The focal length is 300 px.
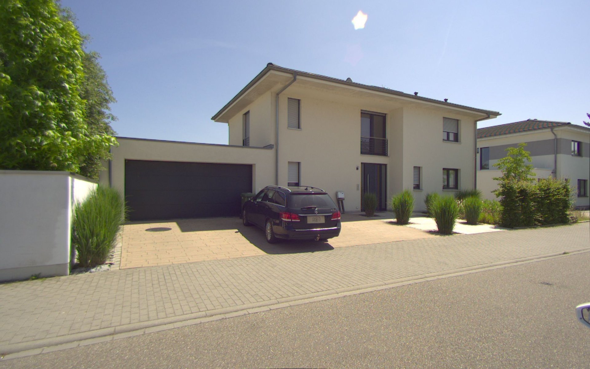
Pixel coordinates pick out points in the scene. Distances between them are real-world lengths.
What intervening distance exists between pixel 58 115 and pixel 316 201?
574 cm

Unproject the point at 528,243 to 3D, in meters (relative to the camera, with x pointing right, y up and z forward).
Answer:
(6.73, -1.58, 8.82)

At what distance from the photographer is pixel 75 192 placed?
6.37 meters

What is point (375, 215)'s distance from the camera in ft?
45.3

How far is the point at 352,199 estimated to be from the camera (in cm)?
1576

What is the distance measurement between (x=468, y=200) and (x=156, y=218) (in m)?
13.0

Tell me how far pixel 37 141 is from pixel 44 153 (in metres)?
0.23

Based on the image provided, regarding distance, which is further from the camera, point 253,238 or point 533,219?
point 533,219

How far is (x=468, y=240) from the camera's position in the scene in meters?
9.32

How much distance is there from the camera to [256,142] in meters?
14.9

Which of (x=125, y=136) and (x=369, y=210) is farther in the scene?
(x=369, y=210)

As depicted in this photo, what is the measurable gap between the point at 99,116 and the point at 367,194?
10932mm

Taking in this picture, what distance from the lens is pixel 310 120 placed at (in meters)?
14.6

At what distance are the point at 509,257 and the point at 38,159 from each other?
9.98 m

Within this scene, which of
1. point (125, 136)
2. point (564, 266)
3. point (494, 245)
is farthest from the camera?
point (125, 136)

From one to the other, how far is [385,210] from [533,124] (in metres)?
19.1

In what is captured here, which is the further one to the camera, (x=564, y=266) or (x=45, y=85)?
(x=564, y=266)

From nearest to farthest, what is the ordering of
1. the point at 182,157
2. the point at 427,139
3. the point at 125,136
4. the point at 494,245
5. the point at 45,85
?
the point at 45,85 → the point at 494,245 → the point at 125,136 → the point at 182,157 → the point at 427,139

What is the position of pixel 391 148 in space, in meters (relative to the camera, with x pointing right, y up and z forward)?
(5.17, 2.01, 16.60)

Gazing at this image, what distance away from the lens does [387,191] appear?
16.9 m

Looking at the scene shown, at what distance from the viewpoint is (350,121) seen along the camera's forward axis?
51.5 feet

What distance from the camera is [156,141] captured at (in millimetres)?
11383

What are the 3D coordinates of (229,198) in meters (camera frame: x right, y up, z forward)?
(-2.93, -0.49, 13.11)
